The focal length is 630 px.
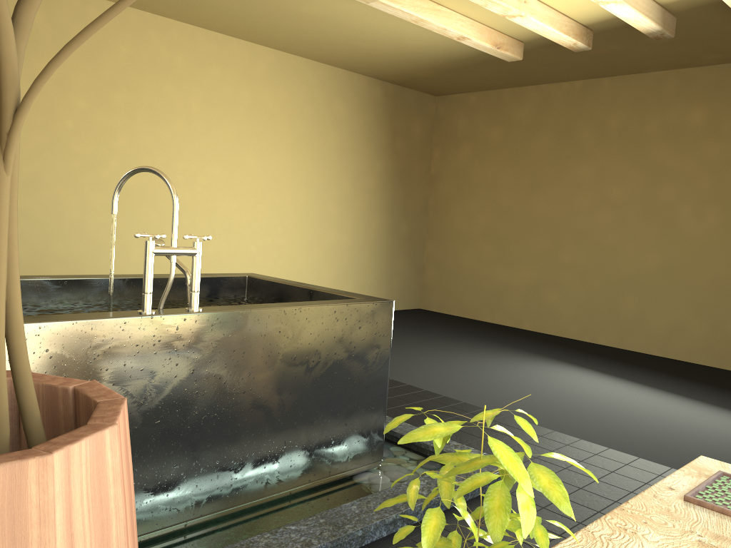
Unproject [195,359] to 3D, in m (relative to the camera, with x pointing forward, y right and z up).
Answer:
(2.06, -0.55, -0.31)

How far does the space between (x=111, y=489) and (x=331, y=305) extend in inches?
83.7

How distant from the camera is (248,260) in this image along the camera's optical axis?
6169 mm

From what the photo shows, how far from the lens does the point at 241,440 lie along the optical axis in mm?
2219

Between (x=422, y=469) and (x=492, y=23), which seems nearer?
(x=422, y=469)

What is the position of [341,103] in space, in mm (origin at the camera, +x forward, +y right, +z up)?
(6790, -257, 1731)

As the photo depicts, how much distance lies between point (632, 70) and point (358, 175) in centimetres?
295

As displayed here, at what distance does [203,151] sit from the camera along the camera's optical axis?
5.71m

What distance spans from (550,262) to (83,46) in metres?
4.84

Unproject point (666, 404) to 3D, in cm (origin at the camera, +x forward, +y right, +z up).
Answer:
(422, 201, -93)

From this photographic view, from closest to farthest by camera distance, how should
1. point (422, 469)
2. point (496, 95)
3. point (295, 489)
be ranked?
point (295, 489), point (422, 469), point (496, 95)

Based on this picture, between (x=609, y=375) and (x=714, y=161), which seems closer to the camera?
(x=609, y=375)

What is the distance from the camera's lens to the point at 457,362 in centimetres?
507

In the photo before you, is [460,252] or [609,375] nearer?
[609,375]

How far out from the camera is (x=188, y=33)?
550cm

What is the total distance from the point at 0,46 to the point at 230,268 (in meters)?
5.85

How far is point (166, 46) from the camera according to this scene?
17.6ft

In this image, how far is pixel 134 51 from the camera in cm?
519

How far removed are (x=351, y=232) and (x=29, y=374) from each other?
675 cm

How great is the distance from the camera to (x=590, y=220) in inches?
253

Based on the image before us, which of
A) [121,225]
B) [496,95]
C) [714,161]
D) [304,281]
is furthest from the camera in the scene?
[496,95]

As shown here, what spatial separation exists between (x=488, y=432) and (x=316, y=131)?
13.5 feet

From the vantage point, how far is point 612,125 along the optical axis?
6.26m
